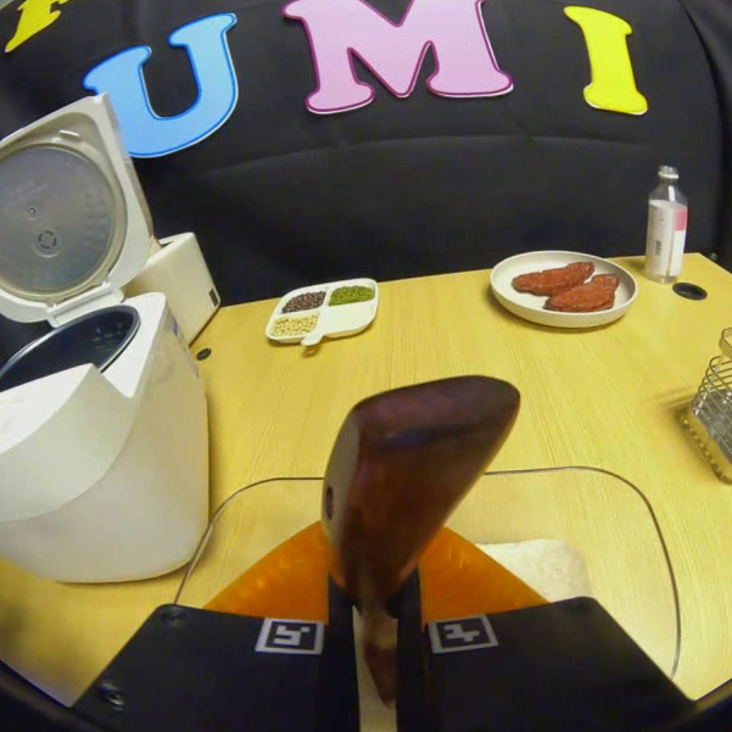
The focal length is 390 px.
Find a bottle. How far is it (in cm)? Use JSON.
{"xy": [668, 202], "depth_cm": 39.8}
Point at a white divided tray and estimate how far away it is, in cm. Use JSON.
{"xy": [337, 320], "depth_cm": 51.3}
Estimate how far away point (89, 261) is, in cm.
31.2
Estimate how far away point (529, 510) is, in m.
0.233
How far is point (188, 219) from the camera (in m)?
0.647
